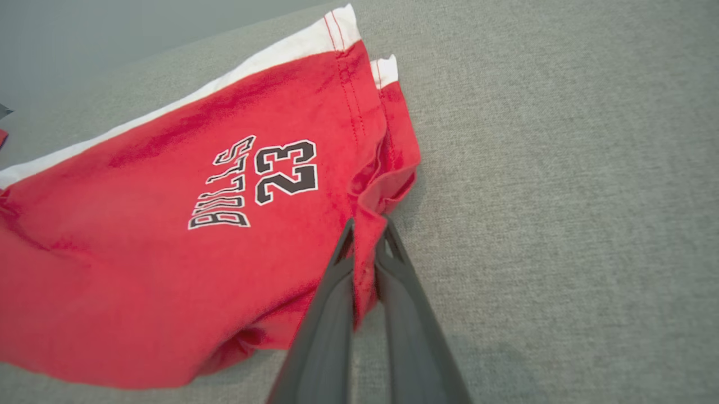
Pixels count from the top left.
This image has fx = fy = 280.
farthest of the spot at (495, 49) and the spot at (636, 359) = the spot at (495, 49)
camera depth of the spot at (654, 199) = 11.1 cm
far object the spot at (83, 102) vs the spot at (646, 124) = the spot at (83, 102)
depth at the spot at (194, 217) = 13.7 cm
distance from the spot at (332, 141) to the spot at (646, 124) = 15.1 cm
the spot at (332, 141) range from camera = 14.1 cm
